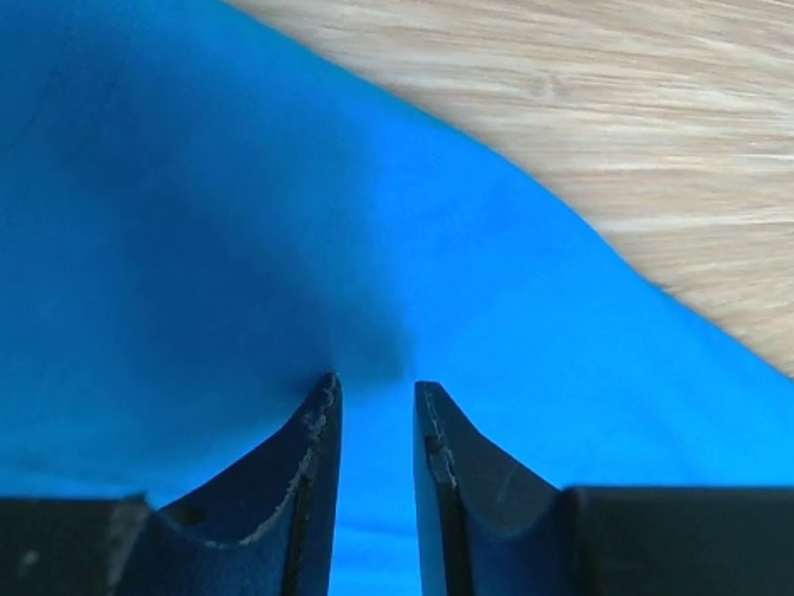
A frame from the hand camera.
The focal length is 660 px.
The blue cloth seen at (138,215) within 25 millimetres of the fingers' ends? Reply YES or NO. NO
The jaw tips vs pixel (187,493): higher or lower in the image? higher
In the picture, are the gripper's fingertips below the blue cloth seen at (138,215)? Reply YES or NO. YES
